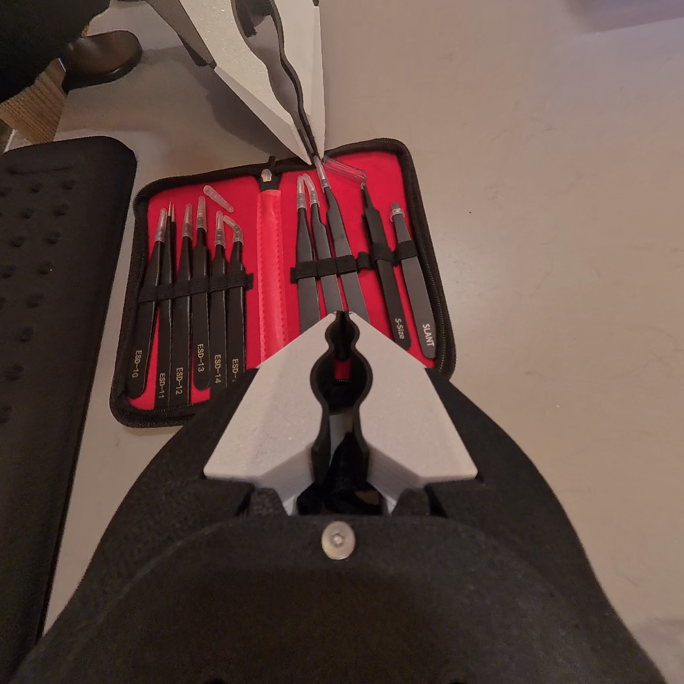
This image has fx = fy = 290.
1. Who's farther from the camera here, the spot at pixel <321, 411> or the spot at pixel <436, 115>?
The spot at pixel <436, 115>
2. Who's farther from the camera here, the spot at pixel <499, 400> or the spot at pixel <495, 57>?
The spot at pixel <495, 57>
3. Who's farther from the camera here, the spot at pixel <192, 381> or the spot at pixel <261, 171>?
The spot at pixel <261, 171>
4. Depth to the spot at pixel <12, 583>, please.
131 mm
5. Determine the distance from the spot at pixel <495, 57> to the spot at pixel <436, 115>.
66 mm
